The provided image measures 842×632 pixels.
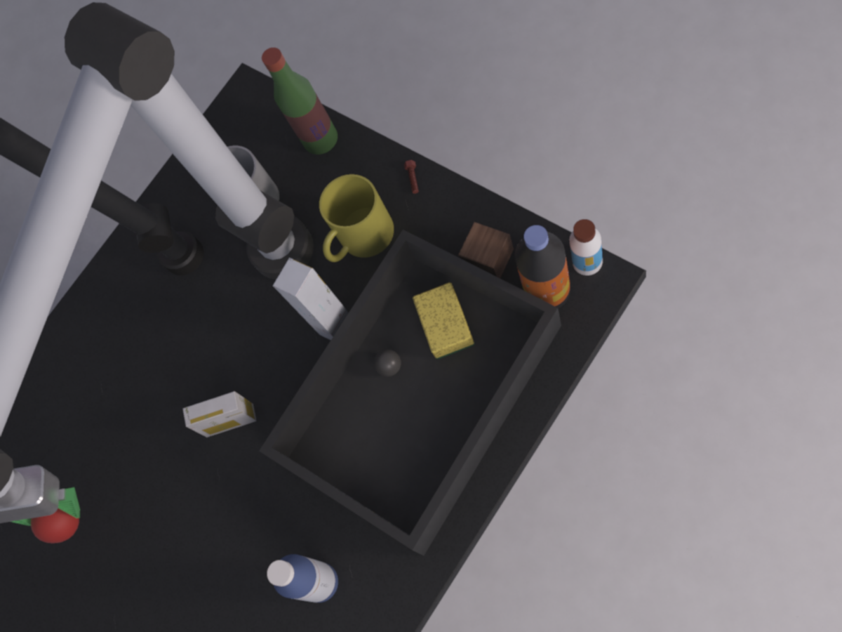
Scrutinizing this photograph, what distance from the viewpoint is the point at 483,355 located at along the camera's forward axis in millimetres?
1359

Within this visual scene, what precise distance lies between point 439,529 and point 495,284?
1.147ft

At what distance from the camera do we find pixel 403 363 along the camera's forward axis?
138.1cm

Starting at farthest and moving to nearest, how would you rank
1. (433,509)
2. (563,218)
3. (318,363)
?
(563,218) > (318,363) > (433,509)

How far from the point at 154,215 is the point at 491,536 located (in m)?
1.01

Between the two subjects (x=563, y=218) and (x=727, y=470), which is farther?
(x=563, y=218)

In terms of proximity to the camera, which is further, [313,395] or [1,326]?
[313,395]

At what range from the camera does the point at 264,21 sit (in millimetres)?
2562

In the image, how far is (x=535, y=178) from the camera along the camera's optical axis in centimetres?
223.4

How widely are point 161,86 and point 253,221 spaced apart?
0.33 m

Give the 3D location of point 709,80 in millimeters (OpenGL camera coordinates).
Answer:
(687, 562, -2228)

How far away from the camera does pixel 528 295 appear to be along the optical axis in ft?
4.26

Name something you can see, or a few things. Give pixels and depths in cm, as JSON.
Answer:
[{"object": "mug", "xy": [351, 209], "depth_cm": 147.3}, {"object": "bottle", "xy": [303, 578], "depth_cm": 117.6}]

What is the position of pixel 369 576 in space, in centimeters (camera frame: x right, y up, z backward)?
(-7.1, -35.9, -128.9)

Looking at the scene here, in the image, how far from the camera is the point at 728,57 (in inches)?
88.09

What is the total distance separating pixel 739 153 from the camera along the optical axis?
2.15 meters

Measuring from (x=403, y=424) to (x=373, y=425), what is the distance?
0.04m

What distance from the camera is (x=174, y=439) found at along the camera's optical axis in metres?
1.42
